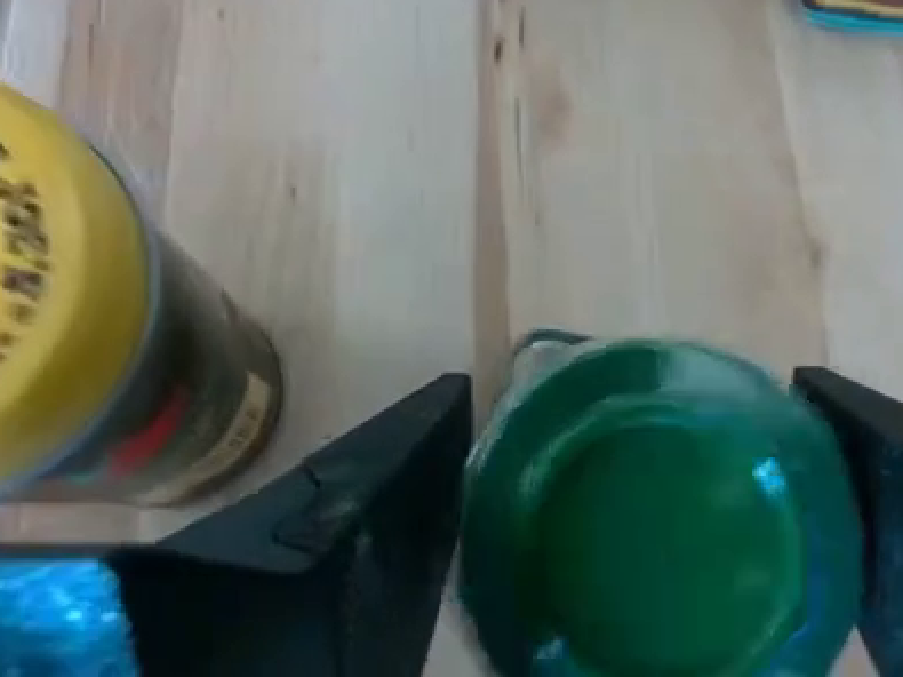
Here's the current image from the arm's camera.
Query: If the arm must stay on the far side of the yellow-lidded jar @ (x=10, y=298) from the green-lidded spice jar @ (x=659, y=538), which side of the yellow-lidded jar @ (x=10, y=298) should it be on, right or left? Answer in JSON.
Result: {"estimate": "left"}
Query: Camera's view: is rightward or leftward the way to push the green-lidded spice jar @ (x=659, y=538) so it ends up touching the yellow-lidded jar @ (x=10, y=298)? Answer in JSON.
Result: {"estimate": "leftward"}
